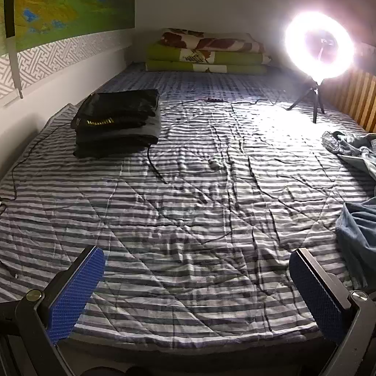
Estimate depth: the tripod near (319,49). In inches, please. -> Roughly 35.1 in
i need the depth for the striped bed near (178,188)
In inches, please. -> Roughly 22.3 in
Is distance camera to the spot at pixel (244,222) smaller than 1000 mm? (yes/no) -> Yes
